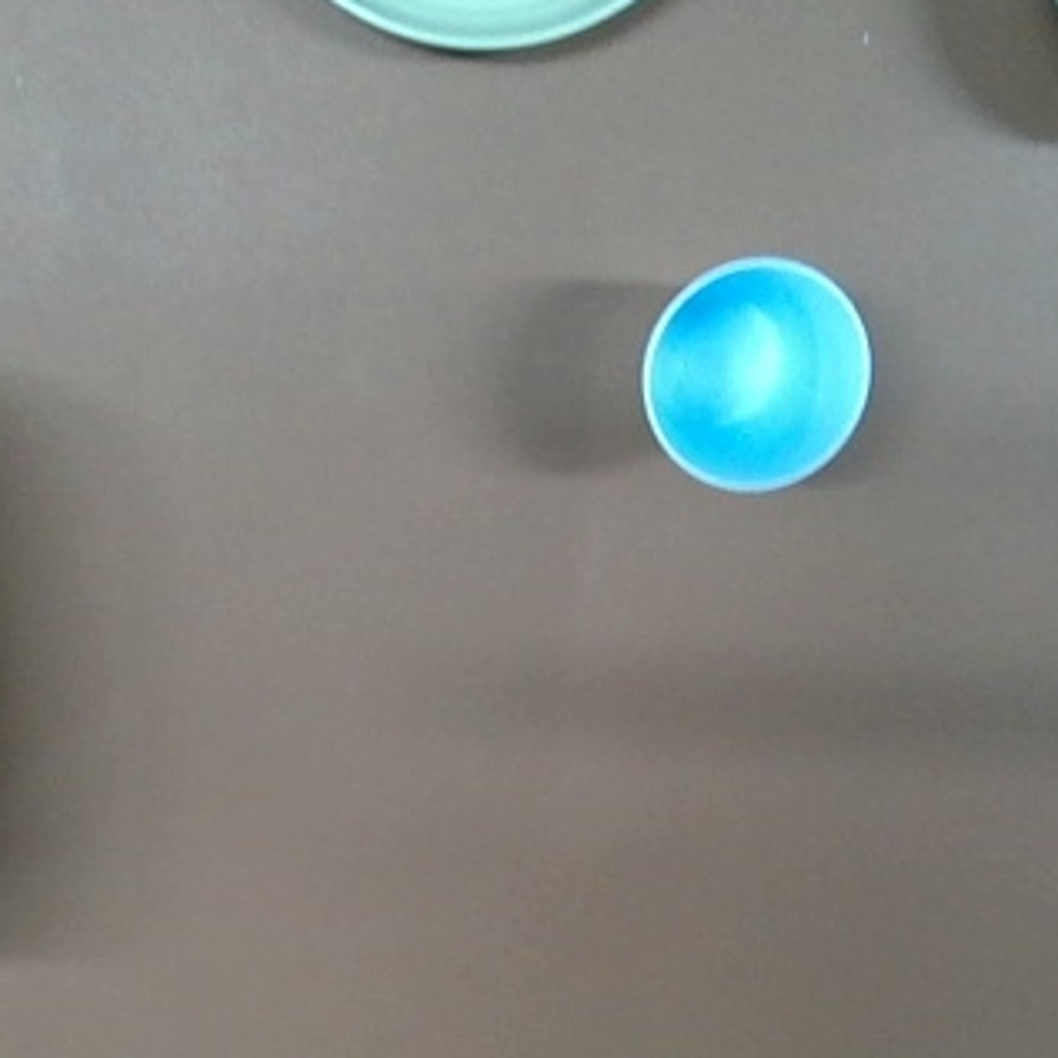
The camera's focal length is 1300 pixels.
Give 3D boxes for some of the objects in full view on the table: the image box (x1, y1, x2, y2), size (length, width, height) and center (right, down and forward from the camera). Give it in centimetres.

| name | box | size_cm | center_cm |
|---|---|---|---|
| blue cup | [644, 257, 871, 494] | [7.6, 7.4, 6.7] | [8.2, -5.8, 50.9] |

